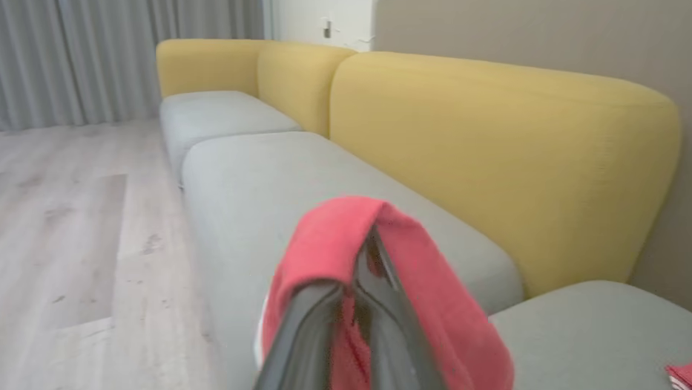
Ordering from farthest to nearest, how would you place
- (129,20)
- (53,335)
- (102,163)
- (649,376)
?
(129,20)
(102,163)
(53,335)
(649,376)

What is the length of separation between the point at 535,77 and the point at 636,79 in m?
0.25

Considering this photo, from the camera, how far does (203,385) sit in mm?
822

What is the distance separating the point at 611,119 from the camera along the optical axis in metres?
0.63

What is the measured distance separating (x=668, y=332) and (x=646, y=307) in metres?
0.07

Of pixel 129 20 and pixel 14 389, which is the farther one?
pixel 129 20

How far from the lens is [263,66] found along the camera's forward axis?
7.794ft

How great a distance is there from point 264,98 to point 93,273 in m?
1.56

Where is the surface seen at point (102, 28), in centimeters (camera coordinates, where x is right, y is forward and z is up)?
(-193.5, 283.6, 132.5)

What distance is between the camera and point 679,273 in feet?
2.55

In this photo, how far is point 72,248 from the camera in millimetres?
1306

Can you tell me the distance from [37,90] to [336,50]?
2.66 m

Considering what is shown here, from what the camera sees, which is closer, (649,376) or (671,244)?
(649,376)

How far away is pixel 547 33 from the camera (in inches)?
38.60

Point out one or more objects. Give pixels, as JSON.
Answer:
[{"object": "garment", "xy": [331, 239]}]

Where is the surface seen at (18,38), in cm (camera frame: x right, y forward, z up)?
(-244.7, 260.7, 117.2)

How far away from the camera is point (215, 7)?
10.296 feet

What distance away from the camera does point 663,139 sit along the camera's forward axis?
0.67 m
